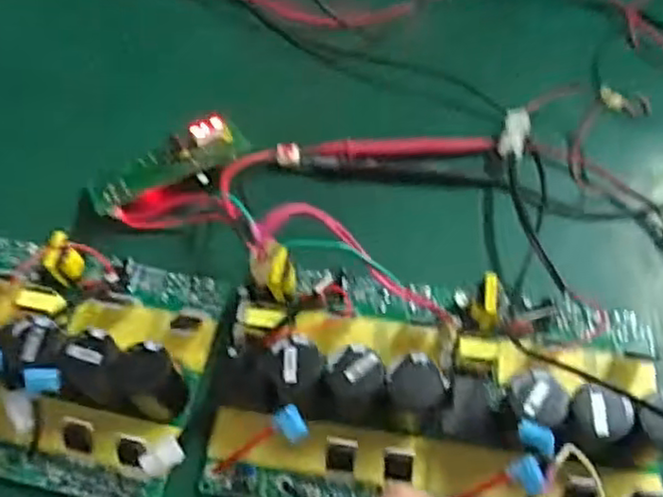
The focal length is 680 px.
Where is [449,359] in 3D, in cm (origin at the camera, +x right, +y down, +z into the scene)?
(6.7, 6.4, 38.9)

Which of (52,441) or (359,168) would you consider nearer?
(52,441)

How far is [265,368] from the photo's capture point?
0.37 metres

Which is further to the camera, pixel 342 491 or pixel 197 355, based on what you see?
pixel 197 355

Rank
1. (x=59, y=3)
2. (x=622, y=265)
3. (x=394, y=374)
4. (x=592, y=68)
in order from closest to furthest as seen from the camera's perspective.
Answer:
(x=394, y=374)
(x=622, y=265)
(x=592, y=68)
(x=59, y=3)

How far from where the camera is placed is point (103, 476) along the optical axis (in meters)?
0.37

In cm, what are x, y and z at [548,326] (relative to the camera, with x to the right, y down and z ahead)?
(12.8, 4.6, 40.0)

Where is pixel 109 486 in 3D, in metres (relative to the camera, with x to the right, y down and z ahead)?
(-0.121, 0.129, 0.367)

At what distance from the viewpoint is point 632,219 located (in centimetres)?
43.4

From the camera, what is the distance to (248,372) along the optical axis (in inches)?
14.63

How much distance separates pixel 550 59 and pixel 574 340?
218 millimetres

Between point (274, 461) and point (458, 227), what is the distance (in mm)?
188

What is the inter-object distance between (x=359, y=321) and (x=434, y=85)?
198 mm

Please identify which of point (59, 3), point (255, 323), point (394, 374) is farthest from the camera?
point (59, 3)

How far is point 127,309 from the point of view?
41.4cm

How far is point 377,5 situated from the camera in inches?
20.94

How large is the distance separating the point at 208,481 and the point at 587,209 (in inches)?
11.30

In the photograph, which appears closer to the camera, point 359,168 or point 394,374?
point 394,374

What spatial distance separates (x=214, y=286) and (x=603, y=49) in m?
0.33

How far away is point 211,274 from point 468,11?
0.924 feet

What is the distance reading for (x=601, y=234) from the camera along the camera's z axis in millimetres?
440

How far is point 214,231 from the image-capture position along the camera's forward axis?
1.457 ft

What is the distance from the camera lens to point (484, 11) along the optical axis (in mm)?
516
